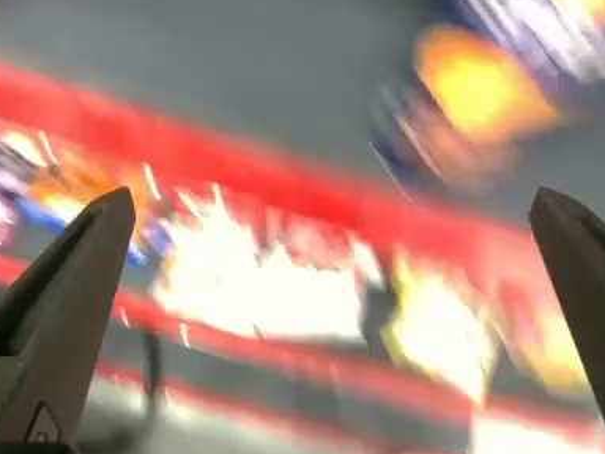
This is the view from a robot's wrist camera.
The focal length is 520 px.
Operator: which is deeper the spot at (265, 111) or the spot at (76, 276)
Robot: spot at (265, 111)
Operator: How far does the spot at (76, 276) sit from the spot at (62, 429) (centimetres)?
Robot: 2.6
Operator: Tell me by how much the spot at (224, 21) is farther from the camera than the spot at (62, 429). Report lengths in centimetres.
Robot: 25.0
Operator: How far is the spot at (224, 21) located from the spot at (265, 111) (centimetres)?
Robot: 7.5
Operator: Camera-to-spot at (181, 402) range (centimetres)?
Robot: 107.4
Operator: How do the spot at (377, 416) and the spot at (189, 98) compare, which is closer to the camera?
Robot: spot at (189, 98)
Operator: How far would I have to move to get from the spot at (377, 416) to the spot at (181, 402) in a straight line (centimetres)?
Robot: 40.6
